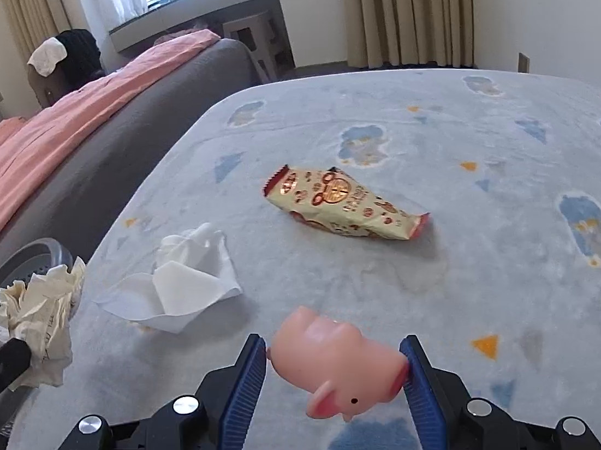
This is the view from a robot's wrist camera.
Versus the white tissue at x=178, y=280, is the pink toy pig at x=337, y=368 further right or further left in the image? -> Right.
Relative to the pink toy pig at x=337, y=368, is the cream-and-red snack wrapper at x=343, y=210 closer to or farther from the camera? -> Farther.
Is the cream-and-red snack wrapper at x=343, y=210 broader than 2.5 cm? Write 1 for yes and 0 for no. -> 1
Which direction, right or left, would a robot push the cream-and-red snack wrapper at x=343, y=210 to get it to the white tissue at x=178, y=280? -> Left.
